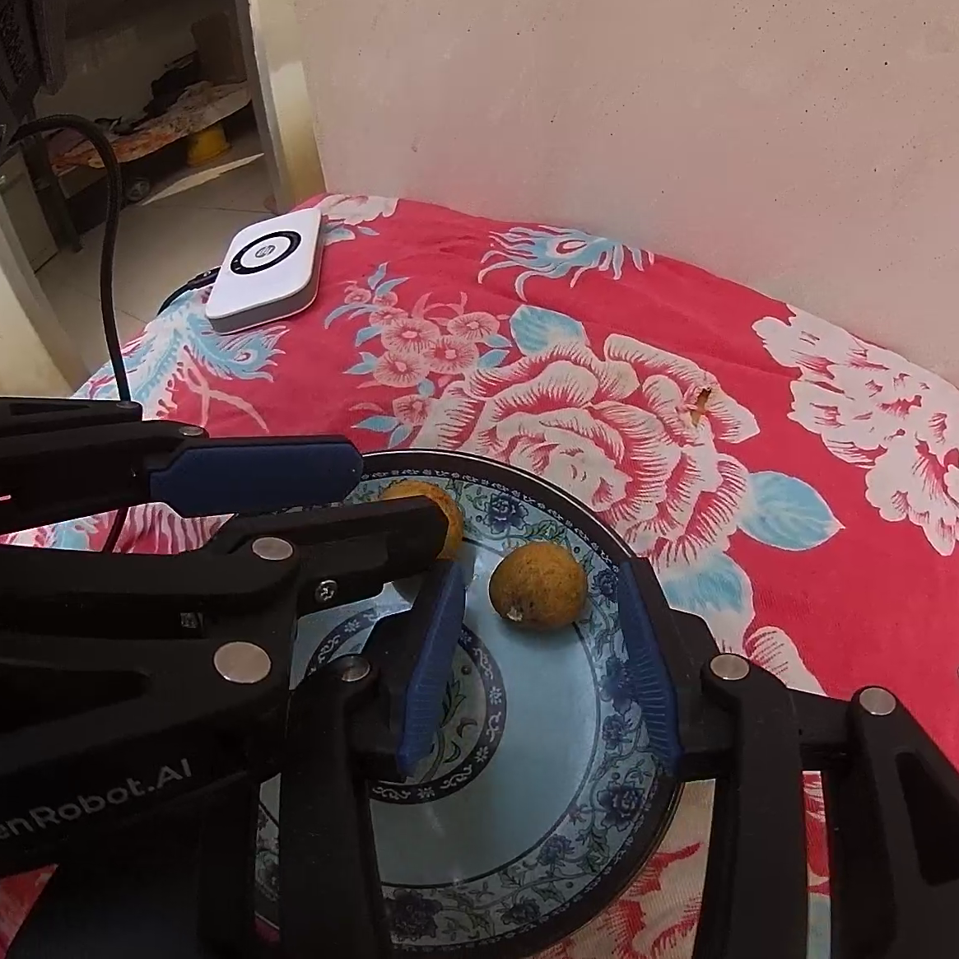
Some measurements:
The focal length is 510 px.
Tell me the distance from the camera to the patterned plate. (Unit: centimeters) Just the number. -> 10.4
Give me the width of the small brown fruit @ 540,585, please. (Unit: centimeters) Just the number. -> 2.5
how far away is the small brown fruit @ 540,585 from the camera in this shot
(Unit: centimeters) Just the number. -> 12.1
